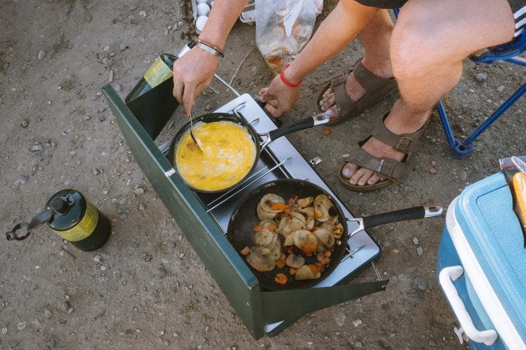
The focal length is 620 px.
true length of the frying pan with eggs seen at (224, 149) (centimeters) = 35
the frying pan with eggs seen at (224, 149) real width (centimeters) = 17
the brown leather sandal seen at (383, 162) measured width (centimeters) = 12
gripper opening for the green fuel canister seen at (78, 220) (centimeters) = 10
